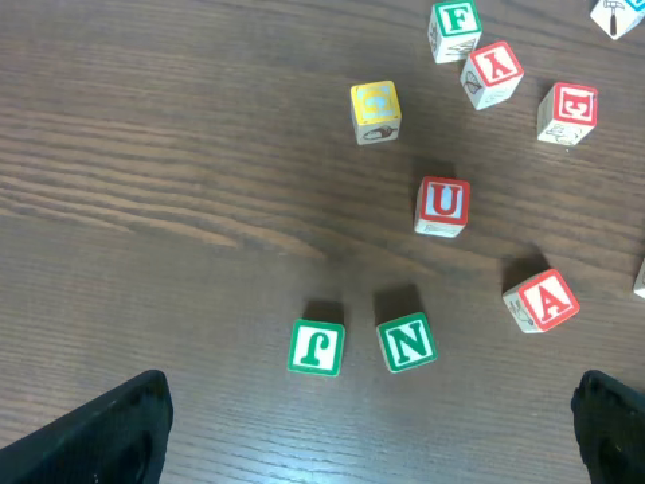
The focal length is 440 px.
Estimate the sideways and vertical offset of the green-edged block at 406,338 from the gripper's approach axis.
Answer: 2.3 centimeters right, 9.2 centimeters down
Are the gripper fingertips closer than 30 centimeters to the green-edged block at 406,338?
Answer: yep
